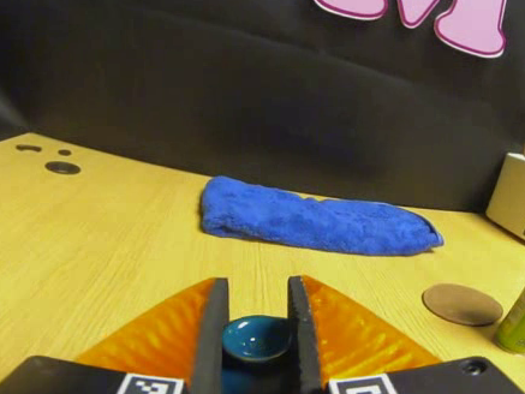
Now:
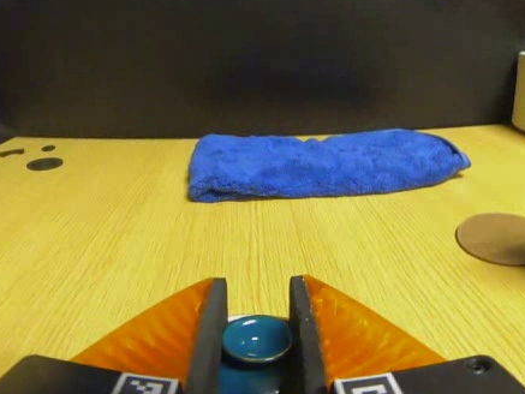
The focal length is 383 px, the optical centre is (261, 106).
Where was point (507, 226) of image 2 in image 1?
[465, 295]
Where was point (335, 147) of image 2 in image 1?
[332, 209]
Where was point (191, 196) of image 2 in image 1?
[204, 228]
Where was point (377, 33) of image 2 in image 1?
[389, 115]
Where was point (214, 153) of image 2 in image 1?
[227, 194]
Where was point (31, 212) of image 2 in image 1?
[52, 213]
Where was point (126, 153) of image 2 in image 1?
[137, 175]
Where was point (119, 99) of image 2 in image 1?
[144, 125]
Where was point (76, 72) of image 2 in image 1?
[111, 92]
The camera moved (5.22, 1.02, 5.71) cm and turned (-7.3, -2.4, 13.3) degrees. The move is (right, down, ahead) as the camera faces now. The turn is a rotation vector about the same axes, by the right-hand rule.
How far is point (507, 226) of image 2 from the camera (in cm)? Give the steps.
Match in image 1: (465, 295)
Lens distortion: too large to triangulate
Depth ≈ 27.0 cm
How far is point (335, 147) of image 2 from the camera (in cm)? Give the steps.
Match in image 1: (332, 209)
Lens distortion: too large to triangulate
Depth ≈ 48.3 cm
